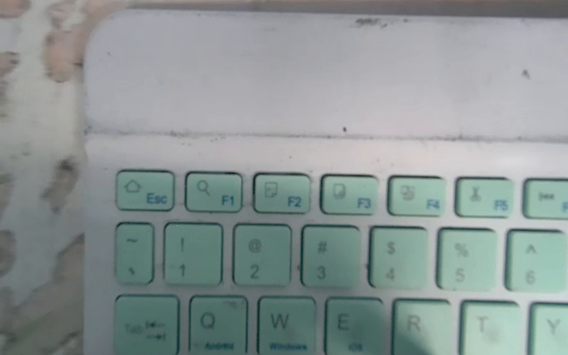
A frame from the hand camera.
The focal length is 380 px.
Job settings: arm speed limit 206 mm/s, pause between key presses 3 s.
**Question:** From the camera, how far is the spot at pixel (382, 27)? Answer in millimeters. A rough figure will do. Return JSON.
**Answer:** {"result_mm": 93}

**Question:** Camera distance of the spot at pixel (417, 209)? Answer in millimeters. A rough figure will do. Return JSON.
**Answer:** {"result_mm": 92}

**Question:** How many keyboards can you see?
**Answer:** I can see one keyboard.

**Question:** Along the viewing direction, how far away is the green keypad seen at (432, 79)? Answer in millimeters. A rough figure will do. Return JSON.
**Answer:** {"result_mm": 93}

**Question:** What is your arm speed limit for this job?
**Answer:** 206 mm/s

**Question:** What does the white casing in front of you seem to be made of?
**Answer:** Plastic

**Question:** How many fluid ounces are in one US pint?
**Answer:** 16 fluid ounces

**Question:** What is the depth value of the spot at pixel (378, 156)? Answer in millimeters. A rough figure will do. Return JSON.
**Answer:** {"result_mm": 91}

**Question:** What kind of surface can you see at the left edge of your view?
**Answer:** It is a pale surface with blotchy brownish and greenish patches.

